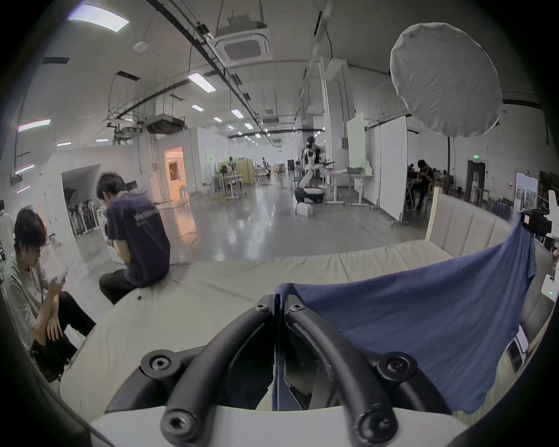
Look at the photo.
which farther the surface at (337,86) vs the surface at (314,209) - the surface at (337,86)
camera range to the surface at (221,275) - 0.82 metres
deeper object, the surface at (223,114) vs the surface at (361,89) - the surface at (223,114)
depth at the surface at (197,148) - 5.60 metres
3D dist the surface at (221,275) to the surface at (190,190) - 6.50 metres
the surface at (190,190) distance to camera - 6.13 metres
